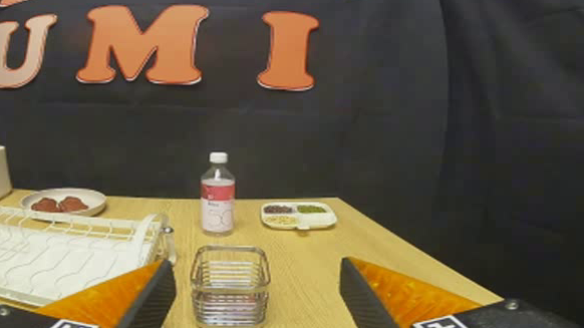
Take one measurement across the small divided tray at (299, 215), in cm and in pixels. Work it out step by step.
Physical size: about 16.6 cm
Edges: (260, 216), (336, 216)
Apparent size = 336 - 260 = 76 px
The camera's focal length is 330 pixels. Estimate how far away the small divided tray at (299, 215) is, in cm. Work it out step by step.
Depth = focal length * physical size / apparent size = 330 * 16.6 / 76 = 72.1 cm
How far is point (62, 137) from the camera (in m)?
0.813
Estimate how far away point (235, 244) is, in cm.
55.7
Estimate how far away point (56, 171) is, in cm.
82.2
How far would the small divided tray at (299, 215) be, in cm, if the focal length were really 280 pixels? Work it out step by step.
Depth = focal length * physical size / apparent size = 280 * 16.6 / 76 = 61.2 cm
